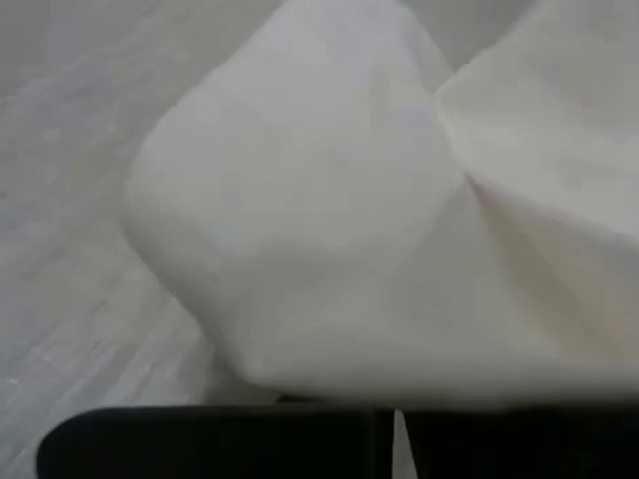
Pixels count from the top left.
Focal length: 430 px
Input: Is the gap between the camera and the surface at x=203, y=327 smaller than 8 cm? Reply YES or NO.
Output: NO.
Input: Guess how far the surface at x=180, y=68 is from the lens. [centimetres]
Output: 13.6
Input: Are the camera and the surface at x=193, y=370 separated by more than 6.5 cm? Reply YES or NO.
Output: YES.
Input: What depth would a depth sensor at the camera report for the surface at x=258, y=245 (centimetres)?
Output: 10.9
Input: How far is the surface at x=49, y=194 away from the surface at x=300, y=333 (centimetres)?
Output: 7.0
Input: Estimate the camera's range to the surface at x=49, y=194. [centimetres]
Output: 11.0
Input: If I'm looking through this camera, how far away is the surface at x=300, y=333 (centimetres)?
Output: 10.0
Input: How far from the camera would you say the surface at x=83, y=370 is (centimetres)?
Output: 9.5
